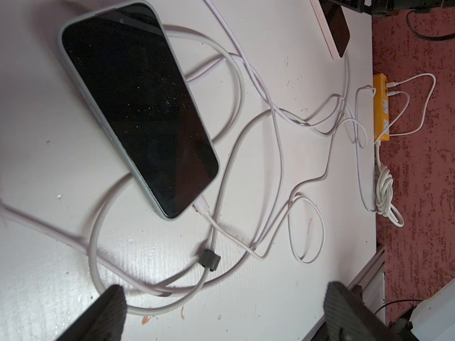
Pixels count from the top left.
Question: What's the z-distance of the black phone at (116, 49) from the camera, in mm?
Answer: I'd estimate 169 millimetres.

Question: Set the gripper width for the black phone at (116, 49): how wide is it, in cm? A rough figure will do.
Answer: 8 centimetres

